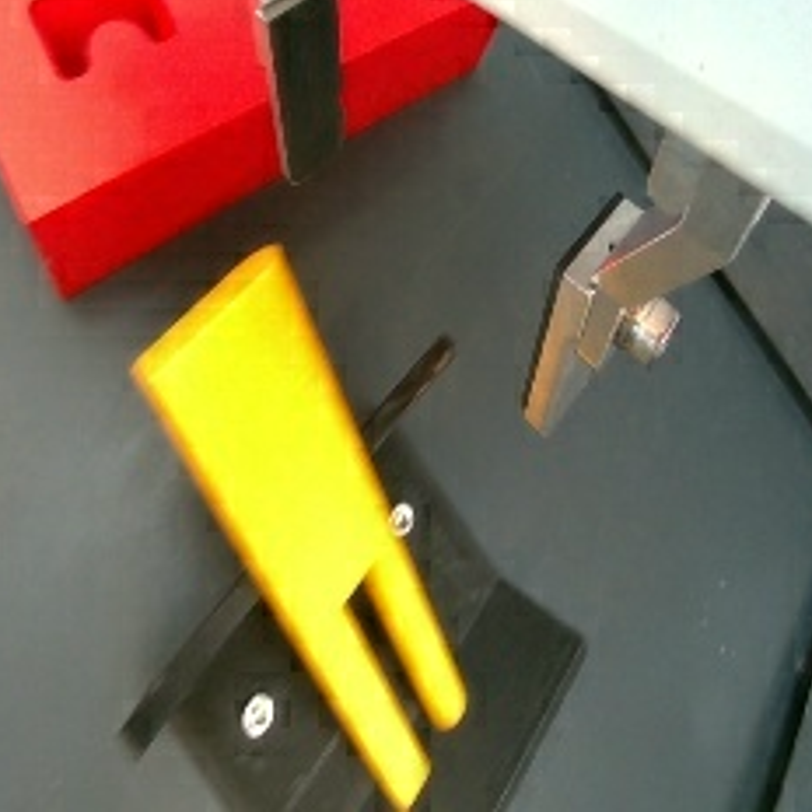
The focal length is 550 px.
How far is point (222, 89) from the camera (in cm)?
19.8
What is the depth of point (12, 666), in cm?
18.1
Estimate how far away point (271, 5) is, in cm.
12.5
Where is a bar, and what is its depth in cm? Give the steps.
Position in the image: (306, 512)
Edges: (245, 567), (387, 506)
Size in pixels = sqrt((387 - 245)**2 + (567 - 506)**2) = 155 px
Actual size ~ 4.4 cm
Depth = focal length * actual size / size in pixels = 550 * 4.4 / 155 = 15.6 cm
